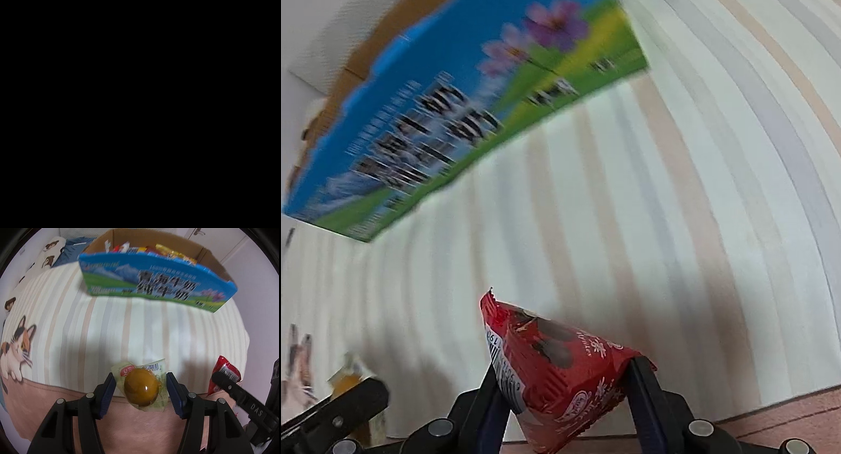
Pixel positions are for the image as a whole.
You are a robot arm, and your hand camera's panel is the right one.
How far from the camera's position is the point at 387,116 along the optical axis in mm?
186

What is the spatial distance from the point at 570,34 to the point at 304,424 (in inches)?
10.18

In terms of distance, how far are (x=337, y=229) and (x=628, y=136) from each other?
28.1cm

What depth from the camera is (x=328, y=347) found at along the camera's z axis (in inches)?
11.90

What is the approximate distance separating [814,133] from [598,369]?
0.562 ft

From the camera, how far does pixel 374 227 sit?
29.2 cm

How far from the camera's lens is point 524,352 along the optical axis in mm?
88

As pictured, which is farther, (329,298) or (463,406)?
(329,298)

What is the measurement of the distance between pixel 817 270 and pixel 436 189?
277 millimetres

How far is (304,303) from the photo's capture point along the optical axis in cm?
36.1

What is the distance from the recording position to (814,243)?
0.428 feet

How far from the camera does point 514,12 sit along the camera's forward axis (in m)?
0.14

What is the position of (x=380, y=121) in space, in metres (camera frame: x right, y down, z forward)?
(-0.117, -0.073, 0.187)

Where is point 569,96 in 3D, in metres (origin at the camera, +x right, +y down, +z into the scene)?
(0.006, -0.090, 0.214)

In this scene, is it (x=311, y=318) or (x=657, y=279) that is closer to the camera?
(x=657, y=279)

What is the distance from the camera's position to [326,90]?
134.4 centimetres

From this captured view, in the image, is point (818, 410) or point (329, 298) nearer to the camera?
point (818, 410)
